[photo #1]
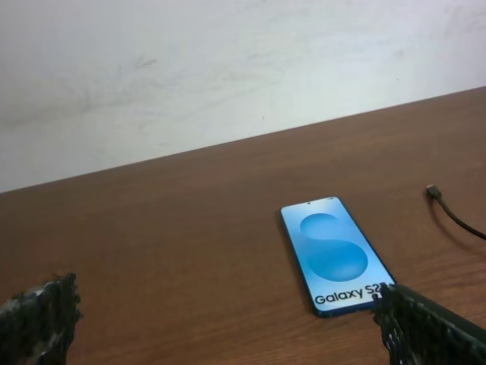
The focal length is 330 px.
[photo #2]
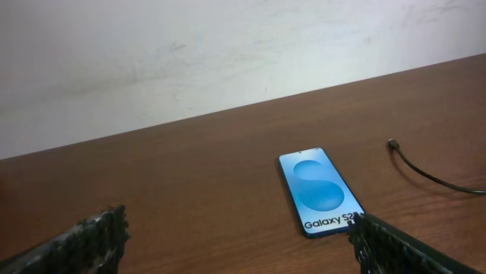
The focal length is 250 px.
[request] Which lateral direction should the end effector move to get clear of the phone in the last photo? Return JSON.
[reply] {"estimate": "left"}
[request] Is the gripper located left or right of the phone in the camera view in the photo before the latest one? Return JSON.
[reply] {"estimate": "left"}
